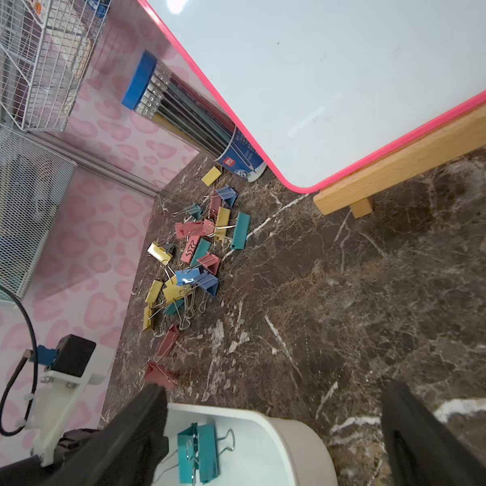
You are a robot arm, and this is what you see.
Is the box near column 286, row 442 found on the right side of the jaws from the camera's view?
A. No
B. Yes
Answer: B. Yes
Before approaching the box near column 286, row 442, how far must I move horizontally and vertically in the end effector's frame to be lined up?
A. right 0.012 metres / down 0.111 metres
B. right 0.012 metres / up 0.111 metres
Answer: A. right 0.012 metres / down 0.111 metres
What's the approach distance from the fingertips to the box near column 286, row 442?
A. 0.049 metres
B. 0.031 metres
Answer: A. 0.049 metres
